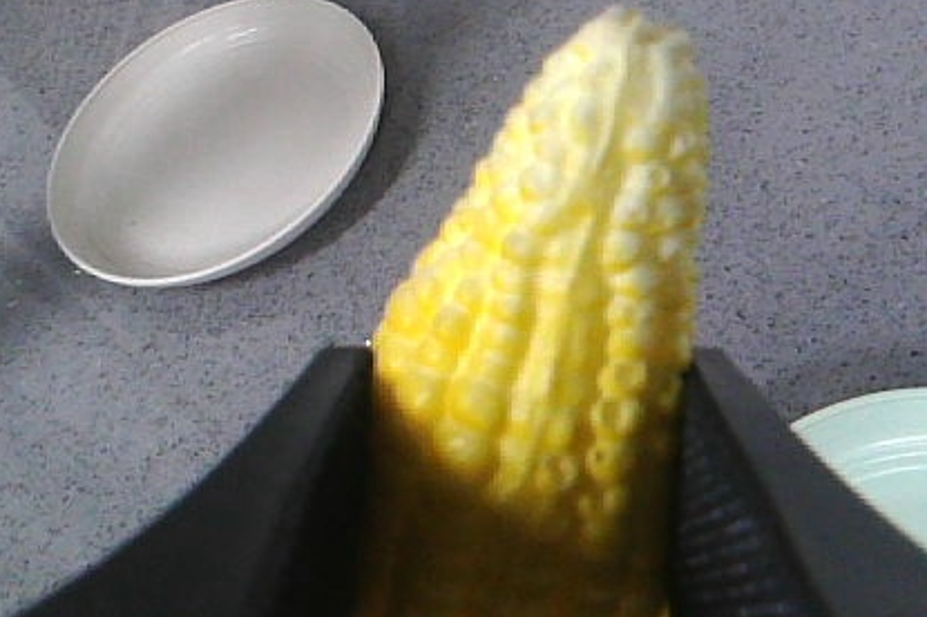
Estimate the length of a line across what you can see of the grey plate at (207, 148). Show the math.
Real span ≈ 19.7 cm
Edges: (58, 242), (376, 43)
Apparent span = √((376 - 58)² + (242 - 43)²) = 375 px
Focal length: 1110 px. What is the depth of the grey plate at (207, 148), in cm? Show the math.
Distance = focal length × real span / apparent span = 1110 × 19.7 / 375 = 58.3 cm
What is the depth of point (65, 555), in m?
0.491
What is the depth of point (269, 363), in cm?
51.8
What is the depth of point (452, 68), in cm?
59.8
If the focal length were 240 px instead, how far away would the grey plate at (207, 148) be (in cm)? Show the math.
Distance = focal length × real span / apparent span = 240 × 19.7 / 375 = 12.6 cm
